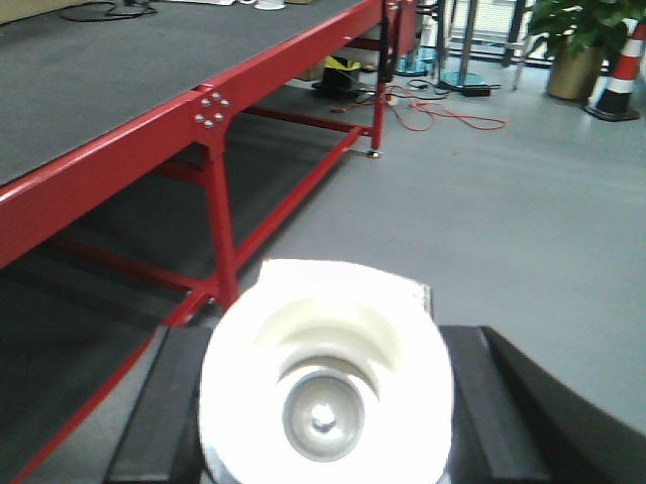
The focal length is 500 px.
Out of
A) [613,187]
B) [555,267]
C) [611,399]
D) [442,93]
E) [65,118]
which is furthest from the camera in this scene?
[442,93]

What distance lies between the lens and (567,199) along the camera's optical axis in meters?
2.254

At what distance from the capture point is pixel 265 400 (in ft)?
0.349

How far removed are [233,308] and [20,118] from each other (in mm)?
1139

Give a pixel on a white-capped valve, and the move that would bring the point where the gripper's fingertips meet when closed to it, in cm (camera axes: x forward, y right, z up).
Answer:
(325, 383), offset (-0.5, 0.1, -0.6)

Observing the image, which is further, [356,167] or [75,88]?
[356,167]

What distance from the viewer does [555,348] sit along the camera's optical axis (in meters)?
1.510

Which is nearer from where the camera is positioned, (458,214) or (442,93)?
(458,214)

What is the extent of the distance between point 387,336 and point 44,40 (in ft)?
5.938

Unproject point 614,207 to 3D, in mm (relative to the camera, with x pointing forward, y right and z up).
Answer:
(2190, 1259, 86)

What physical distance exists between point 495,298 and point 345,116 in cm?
173.3

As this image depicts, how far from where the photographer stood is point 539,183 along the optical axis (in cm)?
238.4

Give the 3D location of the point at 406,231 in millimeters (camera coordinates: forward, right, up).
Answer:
(2051, 345, -18)

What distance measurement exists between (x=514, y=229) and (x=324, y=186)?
0.859 m

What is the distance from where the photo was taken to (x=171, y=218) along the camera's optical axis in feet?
6.908

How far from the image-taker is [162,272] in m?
1.718

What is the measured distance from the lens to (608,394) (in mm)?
1370

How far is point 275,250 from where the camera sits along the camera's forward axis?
6.387 feet
